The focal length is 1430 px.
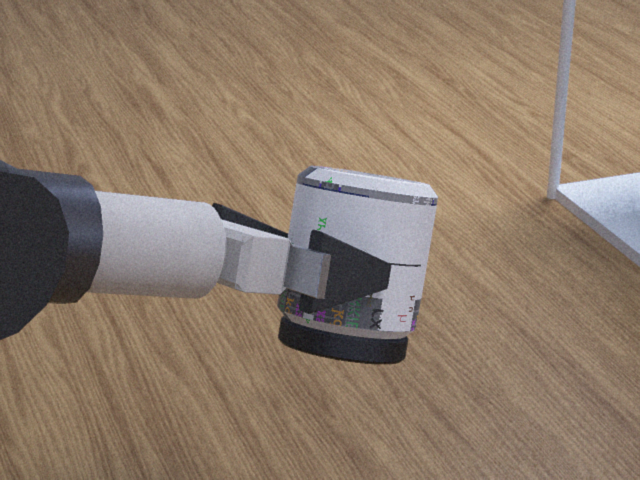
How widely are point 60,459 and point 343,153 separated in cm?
65.7

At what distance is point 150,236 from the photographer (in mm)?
715

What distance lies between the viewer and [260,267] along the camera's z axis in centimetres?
73.9

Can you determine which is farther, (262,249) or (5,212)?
(262,249)

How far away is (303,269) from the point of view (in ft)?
2.44

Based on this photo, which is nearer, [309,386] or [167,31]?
[309,386]

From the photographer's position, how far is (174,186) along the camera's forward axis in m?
1.57

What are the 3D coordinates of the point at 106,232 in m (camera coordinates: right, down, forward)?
(-0.105, -0.004, 0.700)

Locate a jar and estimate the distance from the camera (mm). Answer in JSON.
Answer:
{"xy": [377, 231], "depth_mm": 785}

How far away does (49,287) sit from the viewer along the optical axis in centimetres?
67.3

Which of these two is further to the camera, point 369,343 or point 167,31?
point 167,31

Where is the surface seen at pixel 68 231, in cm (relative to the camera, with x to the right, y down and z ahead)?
(-11.8, -0.4, 67.0)

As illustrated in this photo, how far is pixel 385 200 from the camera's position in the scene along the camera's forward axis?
0.78 m

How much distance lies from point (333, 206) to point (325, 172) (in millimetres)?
22

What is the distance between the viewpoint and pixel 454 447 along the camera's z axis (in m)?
1.12

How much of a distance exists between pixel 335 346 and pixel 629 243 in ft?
2.28

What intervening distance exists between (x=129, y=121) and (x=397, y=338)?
38.98 inches

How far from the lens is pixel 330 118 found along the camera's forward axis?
5.757 ft
